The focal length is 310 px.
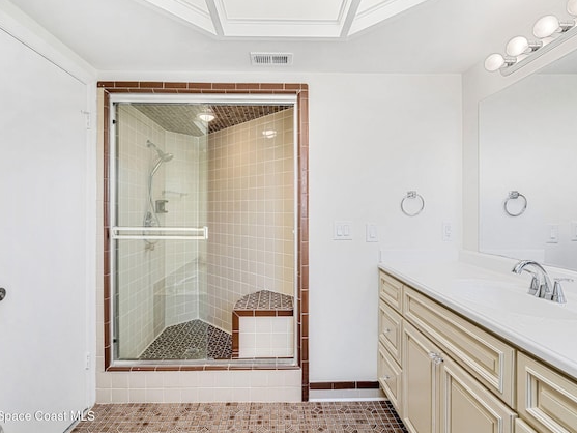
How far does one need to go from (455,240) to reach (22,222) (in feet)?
8.07

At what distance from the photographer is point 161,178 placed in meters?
2.36

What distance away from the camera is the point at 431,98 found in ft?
6.99

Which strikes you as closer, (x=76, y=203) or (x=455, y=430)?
(x=455, y=430)

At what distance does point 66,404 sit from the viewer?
5.81 ft

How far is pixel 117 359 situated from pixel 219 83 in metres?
1.96

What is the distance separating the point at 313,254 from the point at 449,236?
0.93 metres

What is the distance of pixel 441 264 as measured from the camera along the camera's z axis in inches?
80.5

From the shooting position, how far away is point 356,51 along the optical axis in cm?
181

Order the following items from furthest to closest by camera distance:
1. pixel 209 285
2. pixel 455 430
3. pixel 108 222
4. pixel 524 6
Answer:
pixel 209 285 → pixel 108 222 → pixel 524 6 → pixel 455 430

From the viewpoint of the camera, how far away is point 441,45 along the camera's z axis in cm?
174

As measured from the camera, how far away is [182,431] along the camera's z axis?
5.87 ft

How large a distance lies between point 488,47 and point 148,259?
255 cm

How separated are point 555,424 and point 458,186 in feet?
5.25

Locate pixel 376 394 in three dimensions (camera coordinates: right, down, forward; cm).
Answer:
(59, 118, 211)

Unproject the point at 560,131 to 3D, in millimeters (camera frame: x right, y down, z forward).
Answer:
(1258, -395, 1464)

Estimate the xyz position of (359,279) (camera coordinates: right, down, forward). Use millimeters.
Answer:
(480, 421, 2124)

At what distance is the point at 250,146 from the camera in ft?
9.21

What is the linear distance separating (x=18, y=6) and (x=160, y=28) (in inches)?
23.4

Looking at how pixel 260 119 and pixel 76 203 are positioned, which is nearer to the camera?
pixel 76 203

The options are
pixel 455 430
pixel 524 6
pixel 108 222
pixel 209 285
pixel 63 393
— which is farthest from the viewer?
pixel 209 285

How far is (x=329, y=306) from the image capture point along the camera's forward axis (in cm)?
211

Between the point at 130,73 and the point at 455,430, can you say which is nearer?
the point at 455,430
